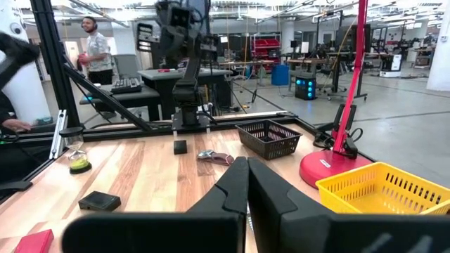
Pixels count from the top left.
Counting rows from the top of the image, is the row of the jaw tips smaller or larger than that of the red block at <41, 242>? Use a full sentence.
The row number is smaller for the jaw tips.
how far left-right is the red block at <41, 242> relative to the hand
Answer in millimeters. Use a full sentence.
The left/right gap between the gripper fingers and the red block at <41, 242> measures 262 millimeters left.
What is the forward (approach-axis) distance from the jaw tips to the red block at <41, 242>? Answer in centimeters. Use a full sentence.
The approach-axis offset between the TCP and the red block at <41, 242> is 13.8 centimeters.
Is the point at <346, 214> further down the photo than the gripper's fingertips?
Yes.
